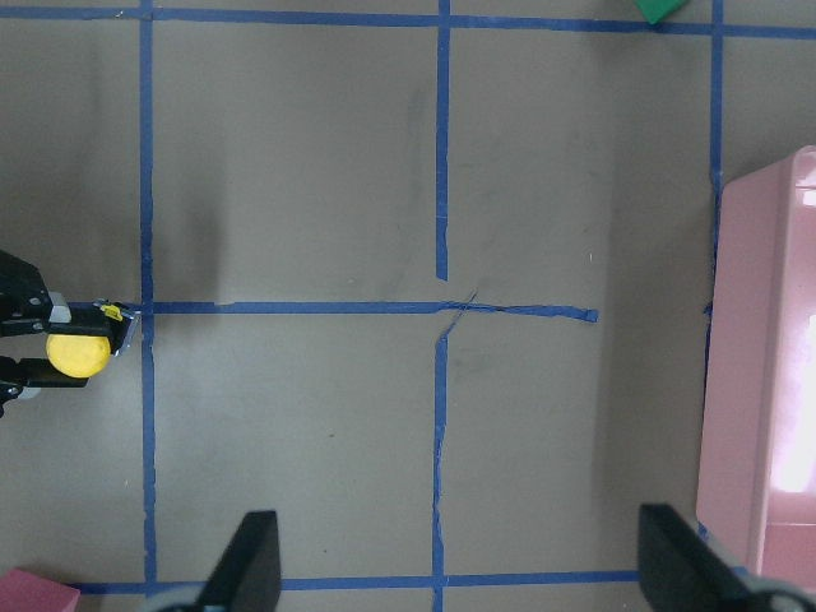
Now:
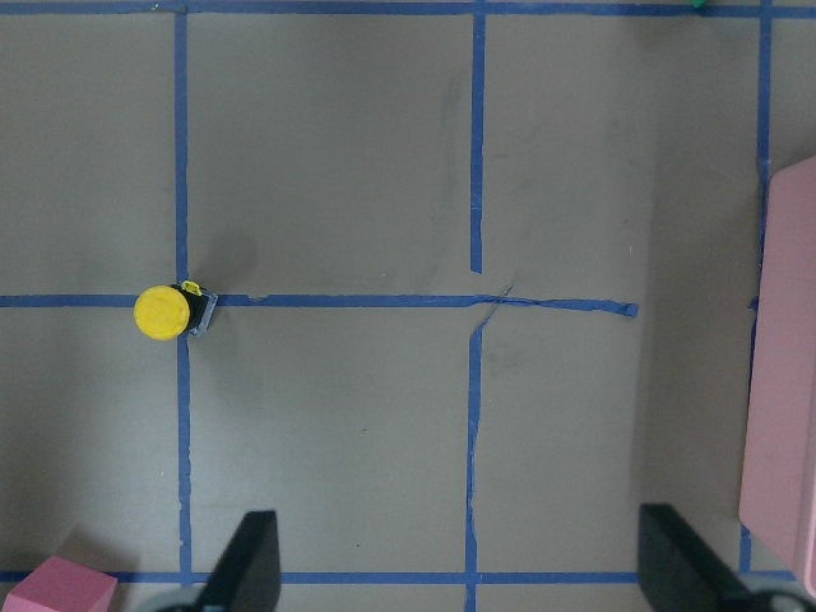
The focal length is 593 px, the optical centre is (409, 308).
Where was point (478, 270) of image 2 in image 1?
[444, 278]
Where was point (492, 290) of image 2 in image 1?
[458, 296]
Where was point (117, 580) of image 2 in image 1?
[80, 592]
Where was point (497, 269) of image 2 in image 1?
[462, 276]
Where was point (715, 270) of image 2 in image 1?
[672, 277]
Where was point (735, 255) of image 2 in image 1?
[690, 262]
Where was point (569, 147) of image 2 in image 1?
[531, 157]
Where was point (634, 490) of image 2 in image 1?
[596, 491]
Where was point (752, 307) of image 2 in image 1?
[707, 313]
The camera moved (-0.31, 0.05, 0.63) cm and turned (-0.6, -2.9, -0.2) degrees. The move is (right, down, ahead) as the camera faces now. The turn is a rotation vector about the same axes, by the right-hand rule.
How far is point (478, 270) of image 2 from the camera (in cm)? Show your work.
Match in image 1: (444, 278)
Lens distortion: small
With the camera's turn undone = (444, 278) rotated by (0.6, 2.9, 0.2) degrees = (474, 272)
Disparity in x = 474 - 478 = -4 px, too small to triangulate
Depth ~ 48.9 cm
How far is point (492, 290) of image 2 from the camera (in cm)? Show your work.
Match in image 1: (458, 296)
Lens distortion: small
With the camera's turn undone = (458, 296) rotated by (0.6, 2.9, 0.2) degrees = (488, 290)
Disparity in x = 488 - 492 = -4 px, too small to triangulate
Depth ~ 49.0 cm
